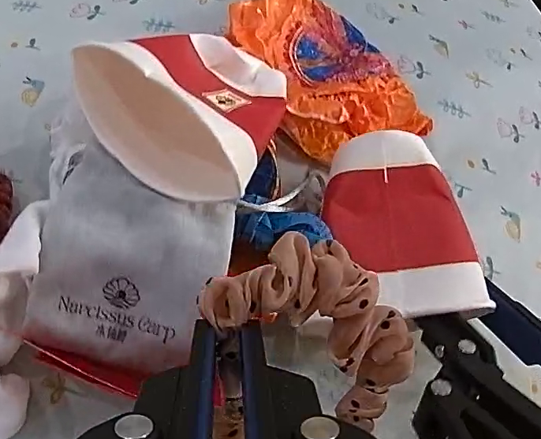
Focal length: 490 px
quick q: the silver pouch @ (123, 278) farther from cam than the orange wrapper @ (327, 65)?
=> no
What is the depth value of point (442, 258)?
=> The distance between the camera and point (442, 258) comes out to 19.8 centimeters.
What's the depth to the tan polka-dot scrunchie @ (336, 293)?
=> Measured from the camera, the tan polka-dot scrunchie @ (336, 293) is 12.9 centimeters away.
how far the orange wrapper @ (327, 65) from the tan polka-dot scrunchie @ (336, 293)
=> The 3D distance between the orange wrapper @ (327, 65) and the tan polka-dot scrunchie @ (336, 293) comes to 19.4 centimeters.
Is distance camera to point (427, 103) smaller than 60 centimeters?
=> yes
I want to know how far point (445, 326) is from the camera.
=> Measured from the camera, point (445, 326) is 18.5 centimeters away.
